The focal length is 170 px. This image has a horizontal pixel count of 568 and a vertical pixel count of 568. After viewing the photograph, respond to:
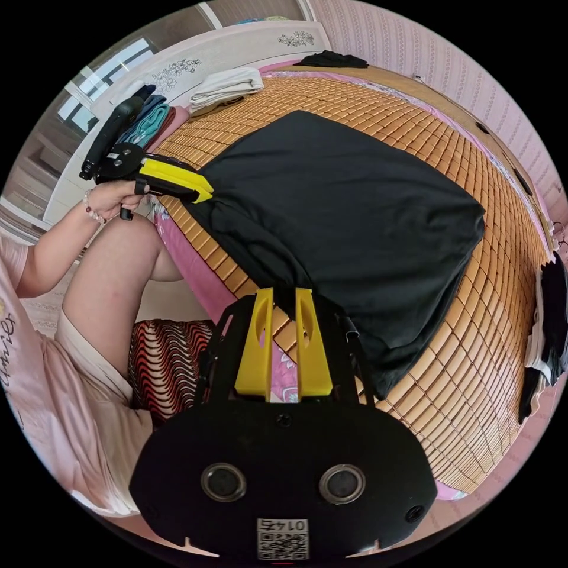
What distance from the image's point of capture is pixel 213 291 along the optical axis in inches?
9.83

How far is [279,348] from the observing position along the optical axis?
0.205 meters

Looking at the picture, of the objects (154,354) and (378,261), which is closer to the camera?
(378,261)

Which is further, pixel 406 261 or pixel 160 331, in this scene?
pixel 160 331

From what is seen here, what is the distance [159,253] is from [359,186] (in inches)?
19.79

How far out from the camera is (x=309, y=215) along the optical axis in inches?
8.67

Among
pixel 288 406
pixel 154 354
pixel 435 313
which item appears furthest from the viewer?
pixel 154 354

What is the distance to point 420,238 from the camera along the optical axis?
0.177m

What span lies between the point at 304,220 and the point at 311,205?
0.028 metres

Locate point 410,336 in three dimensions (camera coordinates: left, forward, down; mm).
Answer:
(-144, 158, 52)

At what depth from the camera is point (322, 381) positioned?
0.201 ft

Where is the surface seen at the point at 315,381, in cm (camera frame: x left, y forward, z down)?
(-1.2, 6.1, 3.6)

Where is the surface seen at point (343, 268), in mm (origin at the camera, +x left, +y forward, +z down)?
(-70, 196, -28)

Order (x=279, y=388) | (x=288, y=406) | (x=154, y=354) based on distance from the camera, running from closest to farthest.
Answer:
(x=288, y=406)
(x=279, y=388)
(x=154, y=354)

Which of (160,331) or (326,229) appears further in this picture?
(160,331)

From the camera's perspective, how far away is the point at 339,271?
19.7 centimetres

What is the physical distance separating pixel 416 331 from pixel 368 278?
85 millimetres

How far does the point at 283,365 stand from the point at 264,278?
0.117m

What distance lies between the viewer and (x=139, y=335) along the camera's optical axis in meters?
0.276

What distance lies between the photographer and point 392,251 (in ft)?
0.607

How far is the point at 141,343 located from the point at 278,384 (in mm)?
307

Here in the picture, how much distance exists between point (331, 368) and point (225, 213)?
275 millimetres

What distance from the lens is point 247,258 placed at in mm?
230
